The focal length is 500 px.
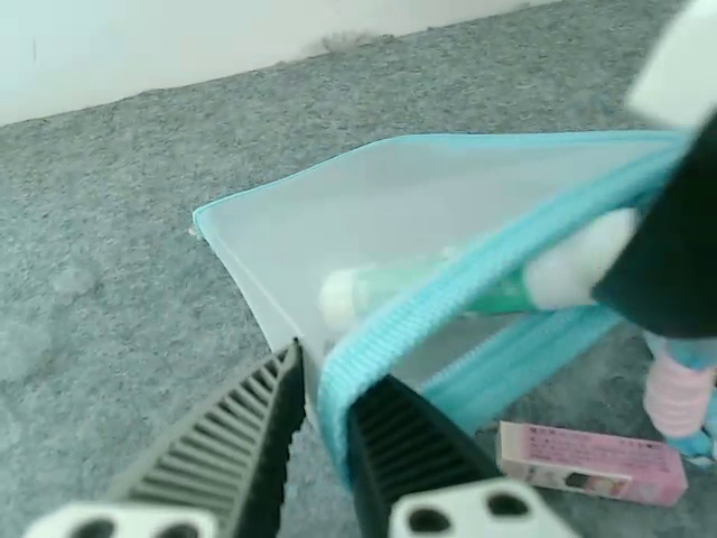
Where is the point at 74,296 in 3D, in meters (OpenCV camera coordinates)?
(-0.156, 0.014, 0.280)

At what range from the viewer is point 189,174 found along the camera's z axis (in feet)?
1.105

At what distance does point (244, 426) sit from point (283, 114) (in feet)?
1.017

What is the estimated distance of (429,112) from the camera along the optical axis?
1.125ft

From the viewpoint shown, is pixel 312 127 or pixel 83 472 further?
pixel 312 127

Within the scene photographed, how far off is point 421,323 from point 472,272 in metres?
0.015

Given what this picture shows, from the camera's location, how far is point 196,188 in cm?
32.6

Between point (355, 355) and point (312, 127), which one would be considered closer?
point (355, 355)

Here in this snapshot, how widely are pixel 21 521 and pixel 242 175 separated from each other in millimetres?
215

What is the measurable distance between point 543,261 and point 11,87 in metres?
0.444

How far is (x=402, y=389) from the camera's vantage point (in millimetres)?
101

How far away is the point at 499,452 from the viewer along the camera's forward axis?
188 millimetres

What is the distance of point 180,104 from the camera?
0.394 meters

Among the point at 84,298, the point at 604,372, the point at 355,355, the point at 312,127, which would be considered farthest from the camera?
the point at 312,127

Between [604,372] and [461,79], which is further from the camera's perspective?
[461,79]

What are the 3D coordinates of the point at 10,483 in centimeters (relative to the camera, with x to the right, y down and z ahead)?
(-14.7, 9.0, 21.4)

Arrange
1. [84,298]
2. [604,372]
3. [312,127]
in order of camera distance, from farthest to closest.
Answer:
1. [312,127]
2. [84,298]
3. [604,372]

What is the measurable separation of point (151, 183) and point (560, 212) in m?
0.293

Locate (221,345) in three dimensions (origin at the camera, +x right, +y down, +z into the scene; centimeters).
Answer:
(-6.6, 3.6, 24.5)

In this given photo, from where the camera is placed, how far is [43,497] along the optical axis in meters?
0.209

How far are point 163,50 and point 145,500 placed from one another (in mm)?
398

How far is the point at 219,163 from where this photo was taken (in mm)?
340

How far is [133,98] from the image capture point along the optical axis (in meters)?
0.411
